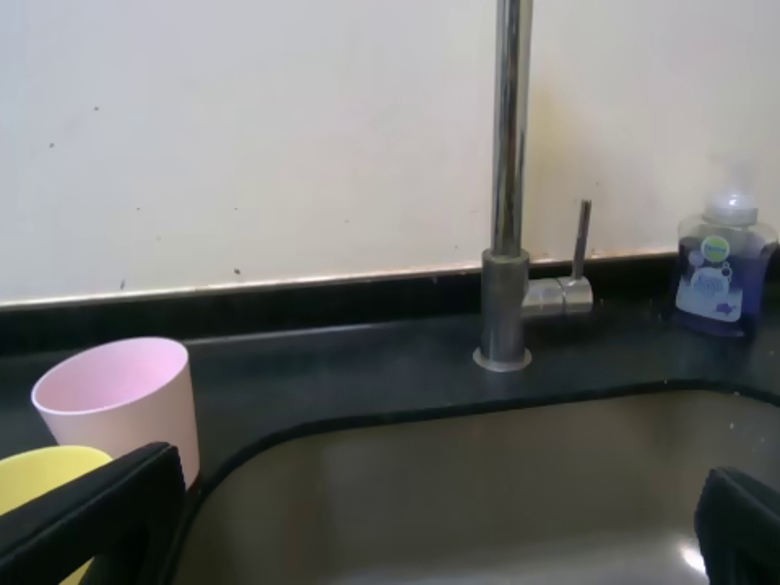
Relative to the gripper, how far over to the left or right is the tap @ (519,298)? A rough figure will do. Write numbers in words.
right by two inches
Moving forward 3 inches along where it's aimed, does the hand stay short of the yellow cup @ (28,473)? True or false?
true
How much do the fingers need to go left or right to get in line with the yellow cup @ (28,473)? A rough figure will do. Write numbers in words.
left by seven inches
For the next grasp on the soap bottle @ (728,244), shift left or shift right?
right
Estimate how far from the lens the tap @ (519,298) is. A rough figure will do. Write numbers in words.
sixteen inches
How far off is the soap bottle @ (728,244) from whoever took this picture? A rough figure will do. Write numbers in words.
eighteen inches
